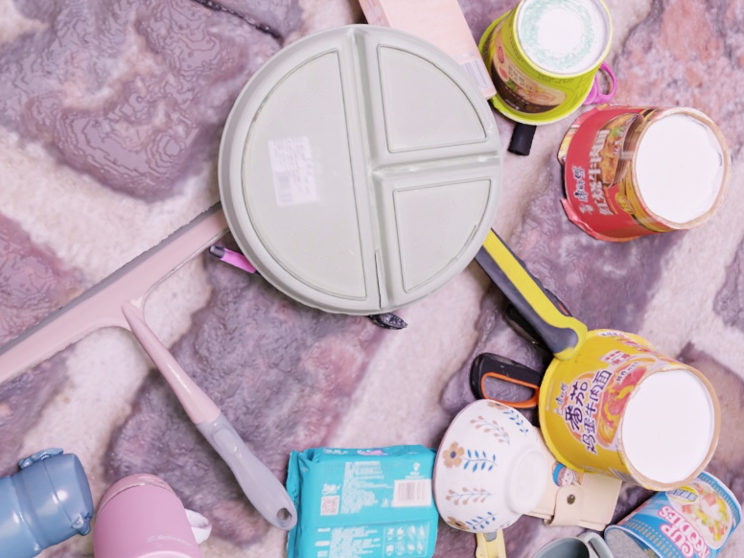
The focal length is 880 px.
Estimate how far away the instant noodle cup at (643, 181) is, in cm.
81.9
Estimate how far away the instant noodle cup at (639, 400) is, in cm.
78.8
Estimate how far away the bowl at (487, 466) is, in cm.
75.7
